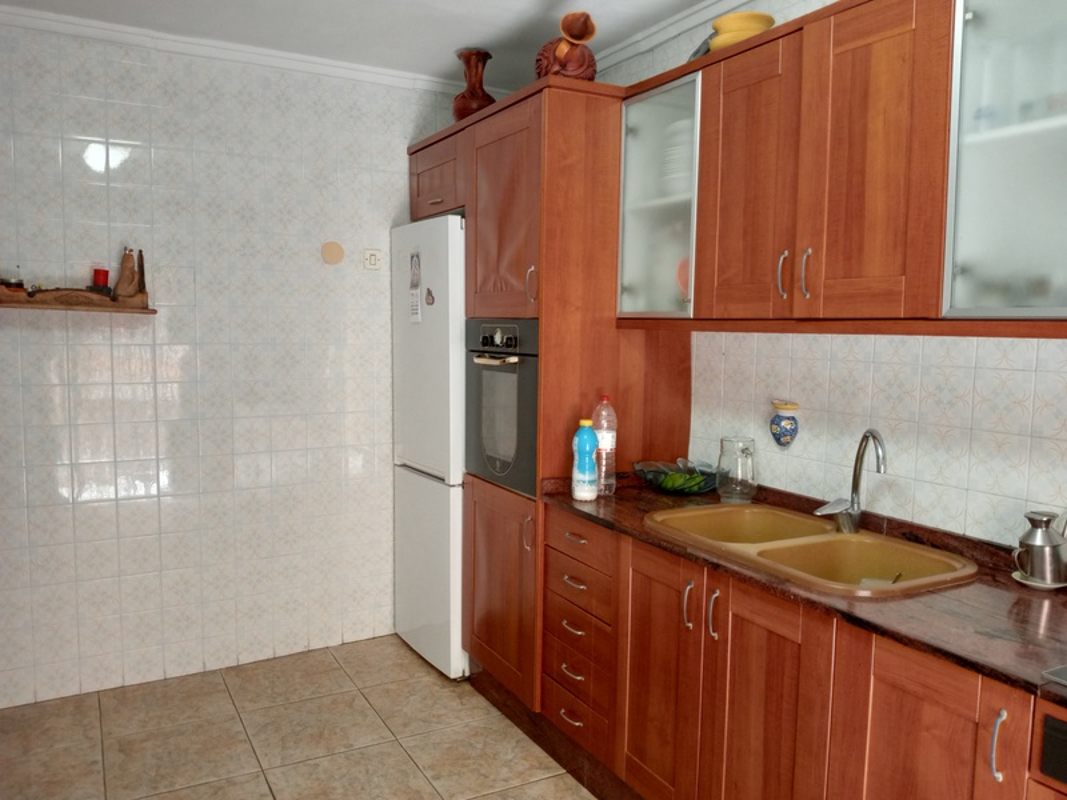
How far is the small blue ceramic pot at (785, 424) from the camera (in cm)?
257.1
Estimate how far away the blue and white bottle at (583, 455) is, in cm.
269.4
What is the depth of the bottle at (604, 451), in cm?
277.1
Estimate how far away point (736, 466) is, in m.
2.602
